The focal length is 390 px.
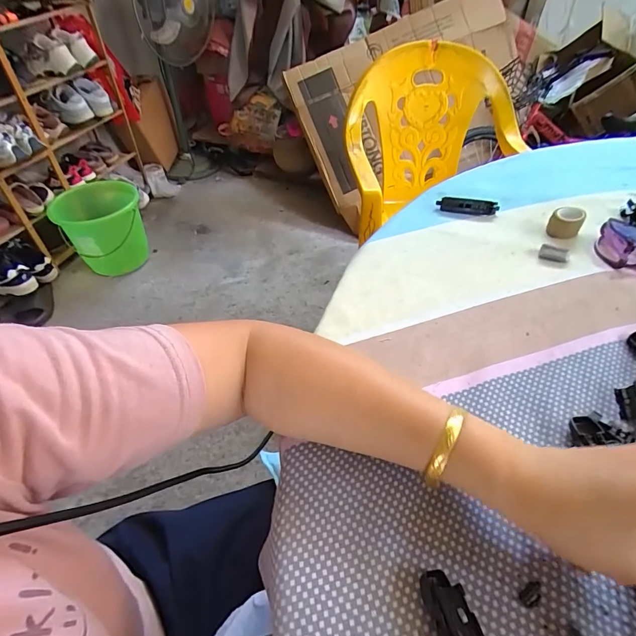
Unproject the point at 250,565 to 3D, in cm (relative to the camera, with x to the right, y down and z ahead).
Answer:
(-7.6, 27.8, 43.7)

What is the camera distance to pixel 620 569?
18.6 centimetres

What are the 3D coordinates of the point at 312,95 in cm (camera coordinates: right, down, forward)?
(-2.7, -115.1, 201.8)

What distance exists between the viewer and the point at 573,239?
1.527 feet

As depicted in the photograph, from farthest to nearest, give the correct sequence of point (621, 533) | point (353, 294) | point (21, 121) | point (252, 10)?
point (252, 10) → point (21, 121) → point (353, 294) → point (621, 533)

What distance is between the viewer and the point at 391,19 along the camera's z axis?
6.372 feet

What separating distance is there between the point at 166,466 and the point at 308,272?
960 millimetres

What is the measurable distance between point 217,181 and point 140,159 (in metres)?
0.463

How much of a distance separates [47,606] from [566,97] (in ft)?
8.713

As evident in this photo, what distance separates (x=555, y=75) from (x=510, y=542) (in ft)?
7.672

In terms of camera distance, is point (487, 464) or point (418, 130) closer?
point (487, 464)

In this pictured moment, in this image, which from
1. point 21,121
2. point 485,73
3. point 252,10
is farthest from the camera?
point 252,10

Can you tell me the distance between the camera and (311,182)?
2300 mm

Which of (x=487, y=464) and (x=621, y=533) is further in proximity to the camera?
(x=487, y=464)

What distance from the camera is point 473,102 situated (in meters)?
1.232

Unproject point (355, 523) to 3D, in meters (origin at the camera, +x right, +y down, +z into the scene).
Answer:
(0.025, 0.135, 0.257)

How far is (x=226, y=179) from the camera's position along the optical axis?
2.532m

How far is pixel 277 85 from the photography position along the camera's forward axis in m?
2.266

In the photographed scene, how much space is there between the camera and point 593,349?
1.142ft

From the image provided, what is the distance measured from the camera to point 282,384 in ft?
0.910

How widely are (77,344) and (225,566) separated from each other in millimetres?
340

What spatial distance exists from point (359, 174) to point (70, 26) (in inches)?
77.82

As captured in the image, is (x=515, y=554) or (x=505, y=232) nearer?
(x=515, y=554)
